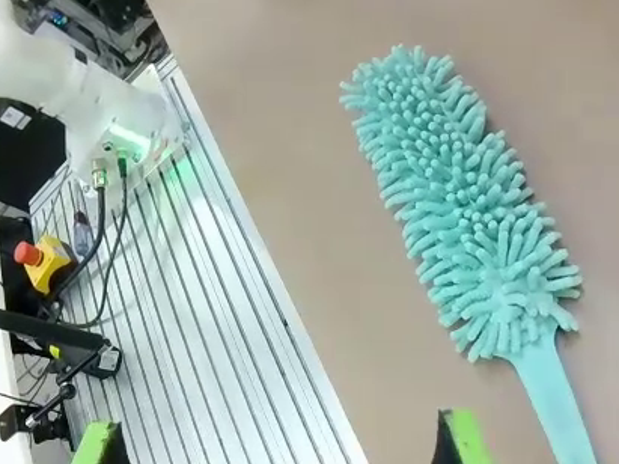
**Question:** Calculate the distance from the surface at <562, 189> to the surface at <392, 220>. In meters, please. A rough figure will do.
**Answer:** 0.15 m

**Question:** Is the surface at <392, 220> nearer the camera than the surface at <121, 89>, or is it the reverse?
**Answer:** the surface at <392, 220>

**Question:** Is the surface at <559, 399> more in the foreground than the surface at <377, 333>? Write 1 for yes and 0 for no.
**Answer:** 1

**Question:** depth of the surface at <271, 38>
In meters, please. A rough figure will do.
**Answer:** 0.63 m

**Question:** Now find how far the surface at <559, 399> is from the surface at <121, 89>. In meters, please. A rough figure will do.
**Answer:** 0.79 m

**Question:** Tell me the distance between the camera and the surface at <562, 189>. In meters, please. A rough figure will do.
**Answer:** 0.40 m

**Question:** depth of the surface at <431, 345>
In meters, please. A rough figure will do.
**Answer:** 0.42 m

**Question:** Now find how far the surface at <431, 345> is from the surface at <271, 38>. In meters, please. A rough figure will do.
**Answer:** 0.41 m

